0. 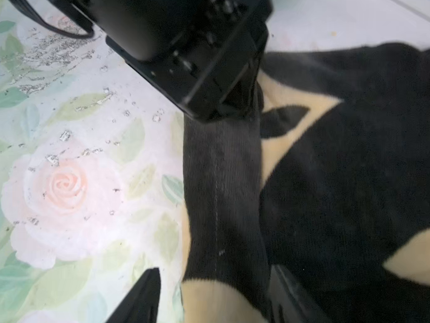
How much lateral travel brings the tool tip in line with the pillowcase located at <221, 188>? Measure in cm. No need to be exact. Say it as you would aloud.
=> Right by one centimetre
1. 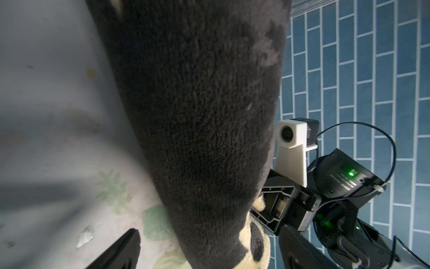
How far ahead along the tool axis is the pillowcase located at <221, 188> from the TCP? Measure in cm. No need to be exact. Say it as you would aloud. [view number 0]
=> Eight centimetres
